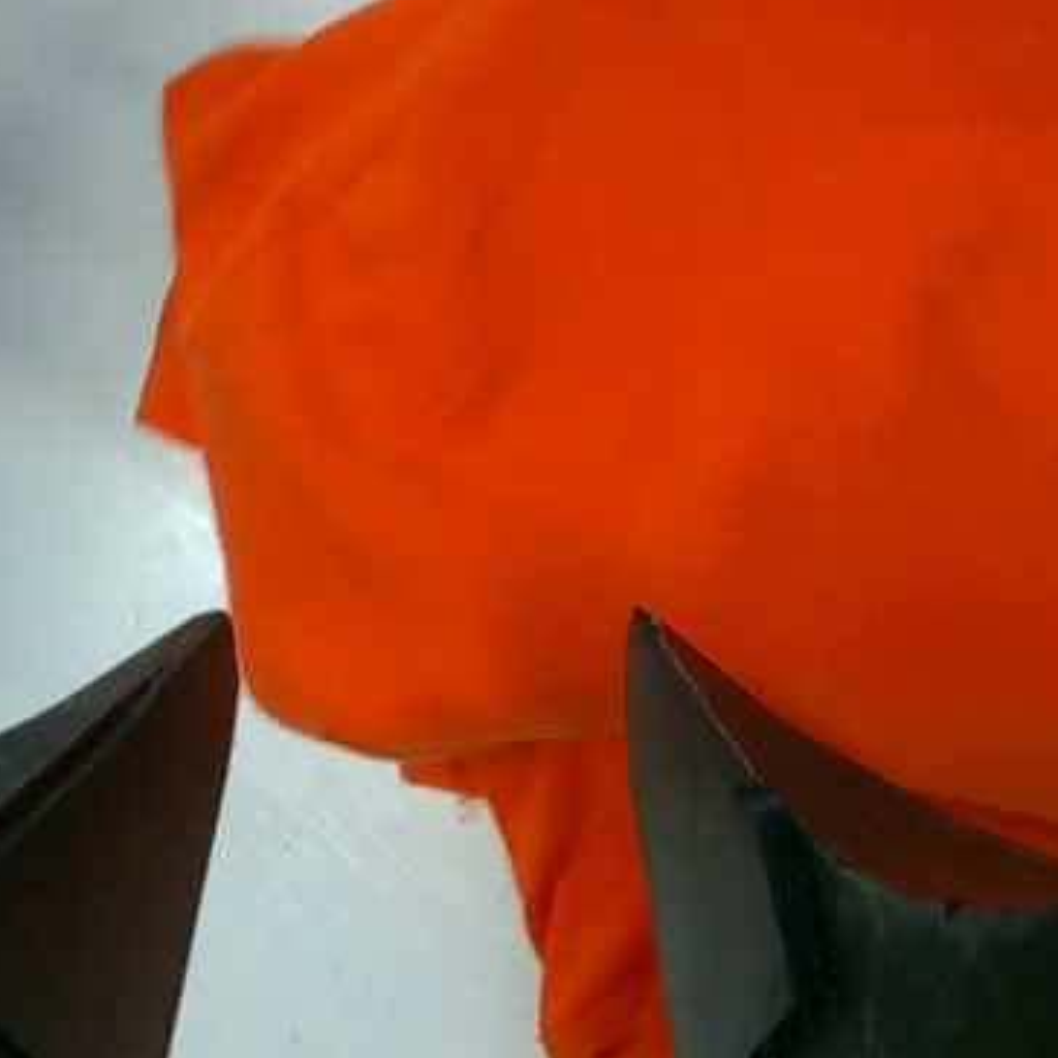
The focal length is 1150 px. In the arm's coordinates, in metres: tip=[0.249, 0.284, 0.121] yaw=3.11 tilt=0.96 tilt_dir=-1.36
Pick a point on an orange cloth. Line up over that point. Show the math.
Orange cloth: at (762, 306)
Going straight down, the gripper lands at: (529, 624)
Error right in the image ≈ 0.038 m
Error up in the image ≈ 0.053 m
Image right, in the arm's axes = (cos(yaw), sin(yaw)) = (cos(3.11), sin(3.11)) = (-1.000, 0.032)
Image up, in the arm's axes = (-sin(yaw), cos(yaw)) = (-0.032, -1.000)
Move = error right × image right + error up × image up = 0.038 × (-1.000, 0.032) + 0.053 × (-0.032, -1.000) = (-0.040, -0.052) m
Target = tip + move = (0.249, 0.284) + (-0.040, -0.052) = (0.209, 0.232) m
Length of the move = √((-0.040)² + (-0.052)²) = 0.066 m
Lined up before moving (within 0.02 m)? 0.066 ≥ 0.02, so no
